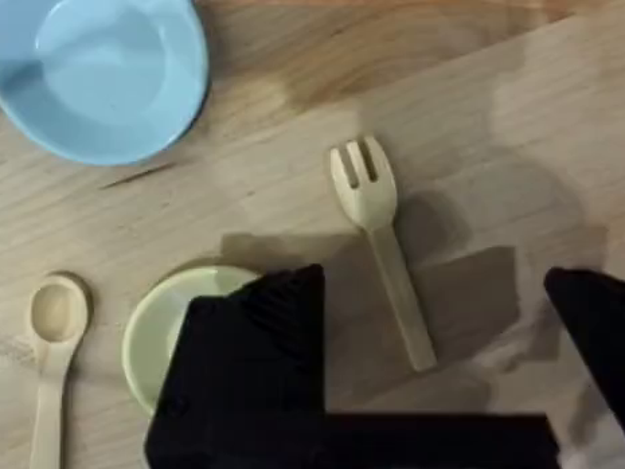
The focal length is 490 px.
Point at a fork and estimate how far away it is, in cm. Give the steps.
Location: (364, 183)
Opposite edges: (351, 142), (427, 369)
Span in the image = sqrt((427 - 351)**2 + (369 - 142)**2) = 239 px
True span ~ 11.3 cm
Depth = focal length * true span / span in the image = 490 * 11.3 / 239 = 23.2 cm
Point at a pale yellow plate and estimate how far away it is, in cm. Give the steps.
Location: (152, 329)
Opposite edges: (128, 381), (217, 266)
Span in the image = sqrt((217 - 128)**2 + (381 - 266)**2) = 145 px
True span ~ 6.2 cm
Depth = focal length * true span / span in the image = 490 * 6.2 / 145 = 21.0 cm
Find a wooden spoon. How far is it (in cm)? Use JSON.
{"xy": [59, 311], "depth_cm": 20.8}
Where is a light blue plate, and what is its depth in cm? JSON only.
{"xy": [96, 62], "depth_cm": 18.6}
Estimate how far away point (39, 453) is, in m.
0.22
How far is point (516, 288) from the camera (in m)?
0.23
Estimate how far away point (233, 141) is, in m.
0.20
